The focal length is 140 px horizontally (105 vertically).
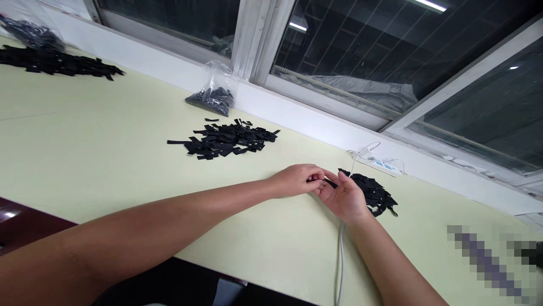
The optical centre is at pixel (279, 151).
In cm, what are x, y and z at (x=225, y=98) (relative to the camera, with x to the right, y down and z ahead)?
(-21.5, -28.0, 54.5)

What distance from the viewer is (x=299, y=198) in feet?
1.06

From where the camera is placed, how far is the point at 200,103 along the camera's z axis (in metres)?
0.51

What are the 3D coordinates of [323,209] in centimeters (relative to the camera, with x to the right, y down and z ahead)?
(10.6, 18.0, 32.1)

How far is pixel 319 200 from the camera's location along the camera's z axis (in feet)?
1.10

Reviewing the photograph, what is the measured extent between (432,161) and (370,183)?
52.4 cm

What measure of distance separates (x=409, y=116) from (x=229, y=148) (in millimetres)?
744

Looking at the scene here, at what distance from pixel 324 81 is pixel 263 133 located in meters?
0.58

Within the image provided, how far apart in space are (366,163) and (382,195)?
0.699ft

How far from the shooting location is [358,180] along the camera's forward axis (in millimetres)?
438

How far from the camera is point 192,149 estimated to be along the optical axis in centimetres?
33.7

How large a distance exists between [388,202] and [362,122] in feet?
1.57

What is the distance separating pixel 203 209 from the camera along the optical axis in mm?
184

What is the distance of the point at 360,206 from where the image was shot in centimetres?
24.9

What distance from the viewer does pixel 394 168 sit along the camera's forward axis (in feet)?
2.02

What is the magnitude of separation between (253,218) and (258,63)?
74.1cm

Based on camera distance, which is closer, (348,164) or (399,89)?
(348,164)

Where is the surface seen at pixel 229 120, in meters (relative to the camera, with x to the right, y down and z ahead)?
(-0.193, -0.162, 0.529)

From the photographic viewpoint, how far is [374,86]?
2.308 ft
